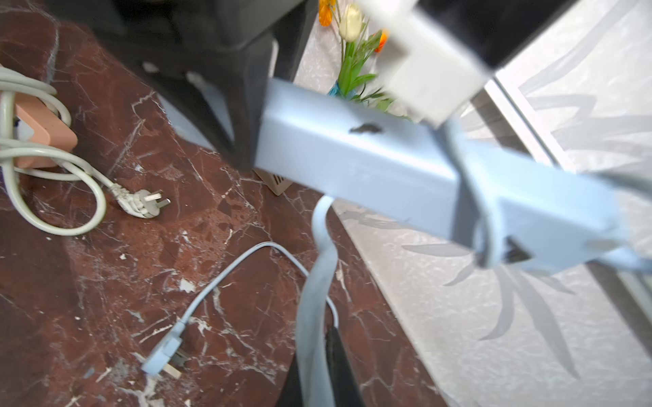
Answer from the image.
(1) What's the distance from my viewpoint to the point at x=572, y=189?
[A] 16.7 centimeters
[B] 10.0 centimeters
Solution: B
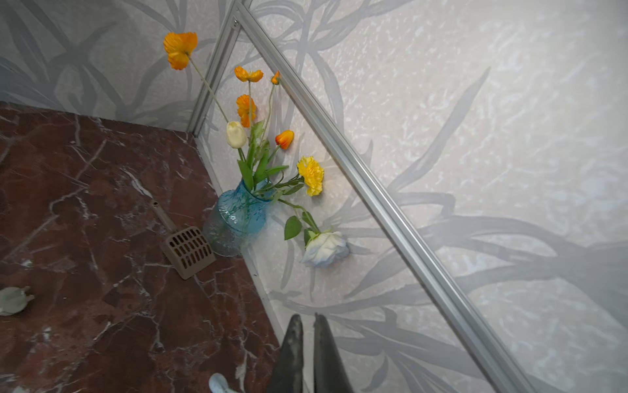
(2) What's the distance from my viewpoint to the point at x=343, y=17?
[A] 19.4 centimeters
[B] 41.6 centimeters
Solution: B
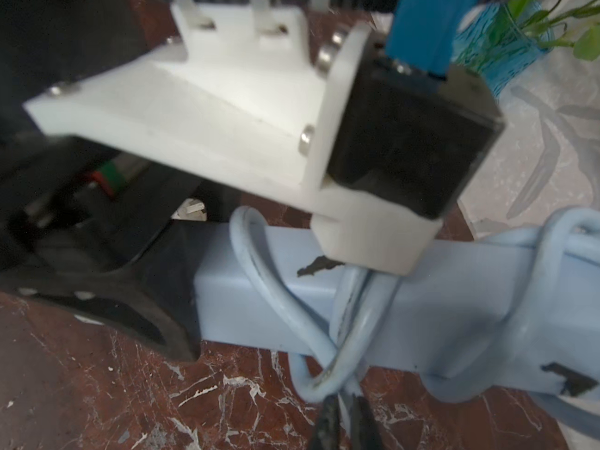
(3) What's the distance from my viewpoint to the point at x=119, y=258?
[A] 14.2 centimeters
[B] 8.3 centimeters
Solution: B
